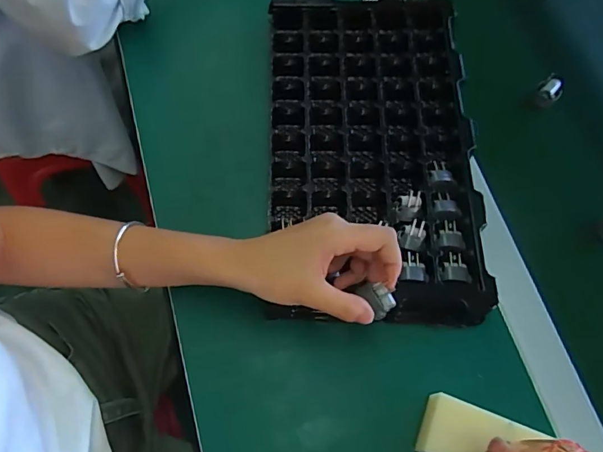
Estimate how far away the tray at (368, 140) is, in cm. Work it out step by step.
Edges: (389, 0), (389, 321)
Physical span ≈ 33.1 cm
Span in the image = 321 - 0 = 321 px
Focal length ≈ 440 px
Distance = focal length * physical span / span in the image = 440 * 33.1 / 321 = 45.4 cm
